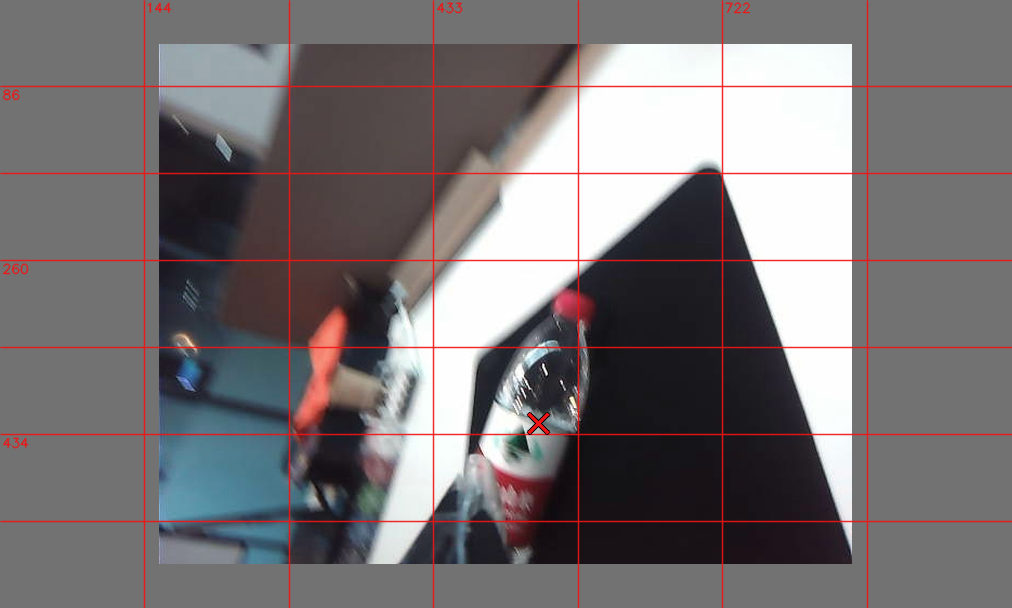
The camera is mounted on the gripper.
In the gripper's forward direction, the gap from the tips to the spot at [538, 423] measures 193 mm.
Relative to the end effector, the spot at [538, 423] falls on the right.
